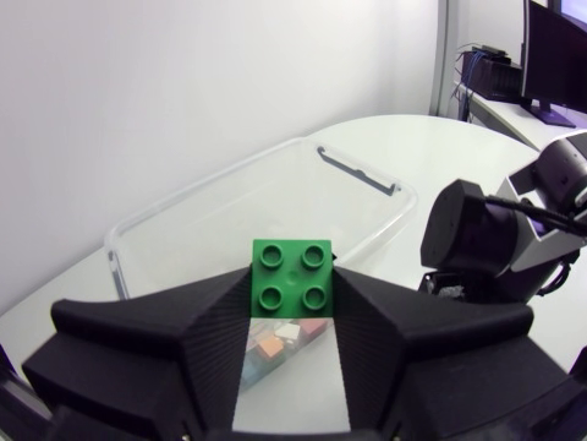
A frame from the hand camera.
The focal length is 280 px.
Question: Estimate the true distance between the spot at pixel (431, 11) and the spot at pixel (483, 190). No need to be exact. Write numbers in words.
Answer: One thousand thirty-three millimetres.

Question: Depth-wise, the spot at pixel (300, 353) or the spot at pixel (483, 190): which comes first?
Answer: The spot at pixel (300, 353).

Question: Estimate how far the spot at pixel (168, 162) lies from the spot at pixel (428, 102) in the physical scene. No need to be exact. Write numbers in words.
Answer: One thousand three hundred forty-nine millimetres.

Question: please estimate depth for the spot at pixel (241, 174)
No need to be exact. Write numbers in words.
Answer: Three hundred twenty-two millimetres.

